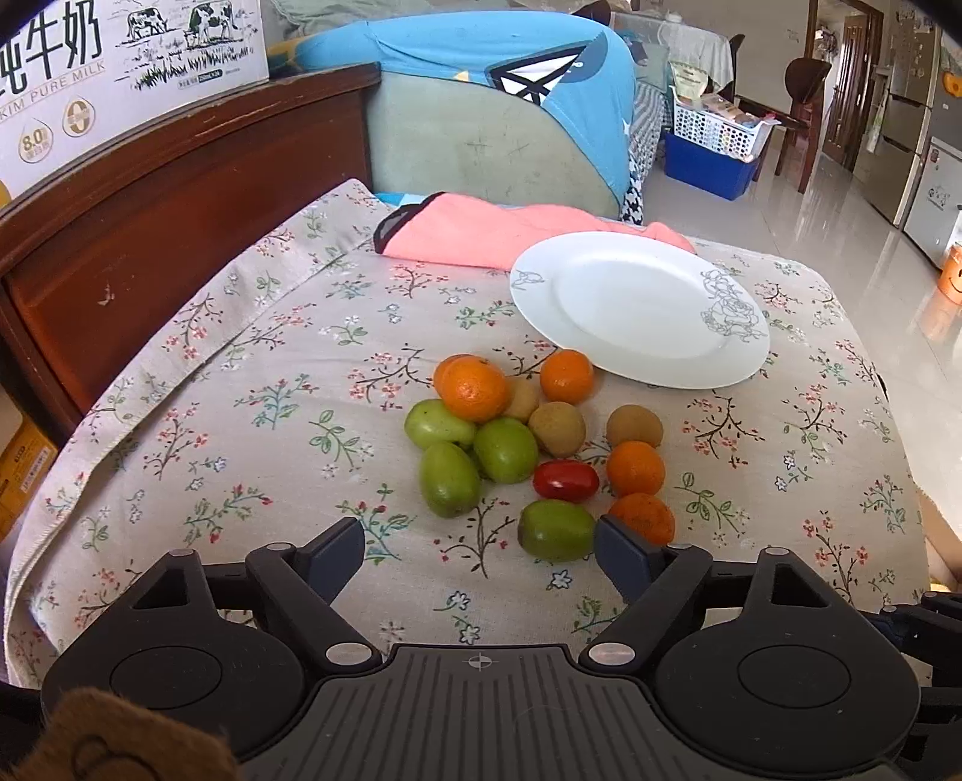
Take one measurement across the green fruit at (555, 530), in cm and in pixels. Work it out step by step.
Physical size: about 2.7 cm
Edges: (552, 562), (559, 499)
Size in pixels = sqrt((559 - 552)^2 + (562 - 499)^2) = 63 px
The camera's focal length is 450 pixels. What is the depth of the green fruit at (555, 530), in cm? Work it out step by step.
Depth = focal length * physical size / size in pixels = 450 * 2.7 / 63 = 19.3 cm
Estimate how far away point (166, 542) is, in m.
0.192
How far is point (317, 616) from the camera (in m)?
0.071
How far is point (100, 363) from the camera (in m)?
0.238
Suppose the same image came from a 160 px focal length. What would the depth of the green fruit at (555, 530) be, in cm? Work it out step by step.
Depth = focal length * physical size / size in pixels = 160 * 2.7 / 63 = 6.9 cm
